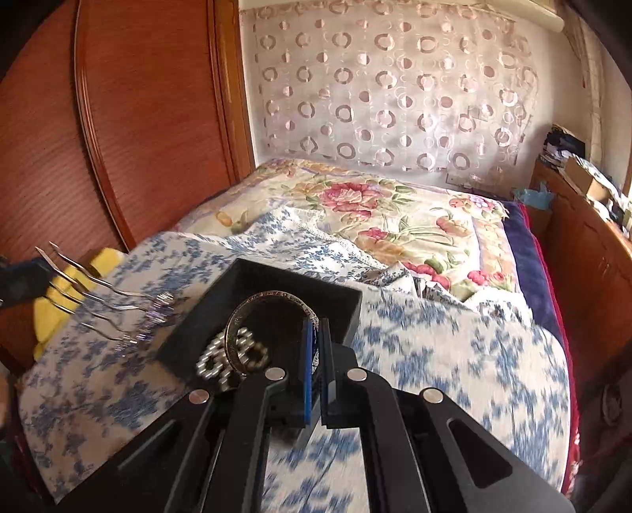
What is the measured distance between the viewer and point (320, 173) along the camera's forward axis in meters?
1.246

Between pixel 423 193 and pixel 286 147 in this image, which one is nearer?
pixel 423 193

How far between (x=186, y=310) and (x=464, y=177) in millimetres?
2020

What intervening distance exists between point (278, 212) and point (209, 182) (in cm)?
53.0

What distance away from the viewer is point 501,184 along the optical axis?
1428mm

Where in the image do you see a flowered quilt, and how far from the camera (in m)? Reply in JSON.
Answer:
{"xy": [395, 213], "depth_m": 0.938}

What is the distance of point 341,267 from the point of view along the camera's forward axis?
0.672m

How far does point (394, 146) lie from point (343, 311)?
1863mm

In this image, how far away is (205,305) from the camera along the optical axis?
0.200m

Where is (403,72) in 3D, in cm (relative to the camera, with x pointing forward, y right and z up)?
(124.7, 64.3, 139.4)

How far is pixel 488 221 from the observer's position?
0.875 m

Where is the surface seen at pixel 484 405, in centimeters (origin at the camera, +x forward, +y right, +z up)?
(15.2, 15.4, -12.6)

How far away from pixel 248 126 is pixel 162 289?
216.6cm

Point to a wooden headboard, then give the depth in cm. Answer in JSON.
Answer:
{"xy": [138, 118], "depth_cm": 61.1}

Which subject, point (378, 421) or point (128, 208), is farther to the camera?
point (128, 208)

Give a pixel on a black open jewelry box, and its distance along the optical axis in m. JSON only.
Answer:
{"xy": [253, 284], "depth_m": 0.237}

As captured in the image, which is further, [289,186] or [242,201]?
[289,186]

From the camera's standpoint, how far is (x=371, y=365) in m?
0.202

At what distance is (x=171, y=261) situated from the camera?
0.330m

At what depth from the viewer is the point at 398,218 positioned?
0.917 meters
